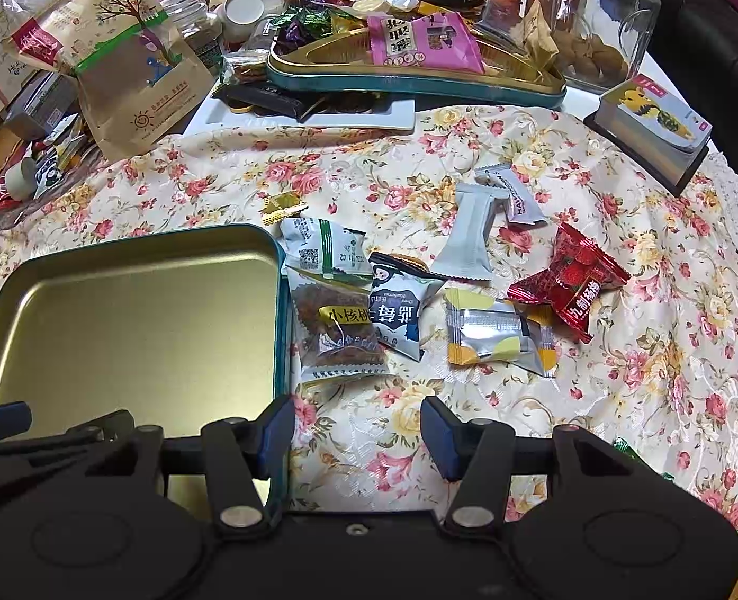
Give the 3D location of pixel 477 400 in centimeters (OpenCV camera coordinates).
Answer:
(6.4, 5.9, 22.3)

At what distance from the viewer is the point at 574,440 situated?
0.08m

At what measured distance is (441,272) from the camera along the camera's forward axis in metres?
0.26

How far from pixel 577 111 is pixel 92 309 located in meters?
0.51

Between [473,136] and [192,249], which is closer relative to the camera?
[192,249]

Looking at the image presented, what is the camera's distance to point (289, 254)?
0.806 feet

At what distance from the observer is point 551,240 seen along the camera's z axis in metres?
0.27

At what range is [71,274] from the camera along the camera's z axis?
0.29 meters

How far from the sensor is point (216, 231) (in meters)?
0.27

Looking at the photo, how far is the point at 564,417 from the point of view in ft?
0.69

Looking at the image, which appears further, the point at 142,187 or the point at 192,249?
the point at 142,187

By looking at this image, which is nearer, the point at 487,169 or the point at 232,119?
the point at 487,169

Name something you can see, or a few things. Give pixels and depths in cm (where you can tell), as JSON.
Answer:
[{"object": "grey bar", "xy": [469, 235], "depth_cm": 25.3}, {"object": "green-and-white packet", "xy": [324, 246], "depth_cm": 24.6}, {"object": "glass jar", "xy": [599, 24]}, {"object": "card box", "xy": [655, 130], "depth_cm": 28.1}, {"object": "red candy", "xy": [570, 280], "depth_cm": 21.9}, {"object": "brown paper bag", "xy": [138, 77], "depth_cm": 30.8}]

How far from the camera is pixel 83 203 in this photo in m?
0.32

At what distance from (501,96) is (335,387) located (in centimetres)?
29.5

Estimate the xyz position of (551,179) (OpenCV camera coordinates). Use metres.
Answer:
(0.152, -0.100, 0.294)

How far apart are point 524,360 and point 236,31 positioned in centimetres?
47.5

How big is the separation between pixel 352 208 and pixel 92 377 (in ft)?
0.79
